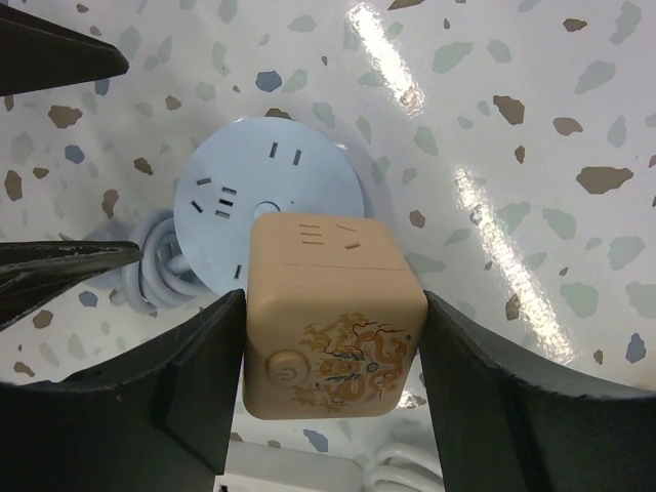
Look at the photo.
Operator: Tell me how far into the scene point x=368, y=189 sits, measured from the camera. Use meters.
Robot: Roughly 0.230 m from the viewpoint.
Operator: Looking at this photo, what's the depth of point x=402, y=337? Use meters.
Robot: It's roughly 0.128 m from the lens.
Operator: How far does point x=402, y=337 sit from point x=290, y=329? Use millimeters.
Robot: ~36 mm
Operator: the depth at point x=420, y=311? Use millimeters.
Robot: Looks like 124 mm.
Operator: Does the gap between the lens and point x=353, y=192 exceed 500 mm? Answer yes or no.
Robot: No
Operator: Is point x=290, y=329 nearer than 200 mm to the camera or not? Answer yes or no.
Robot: Yes
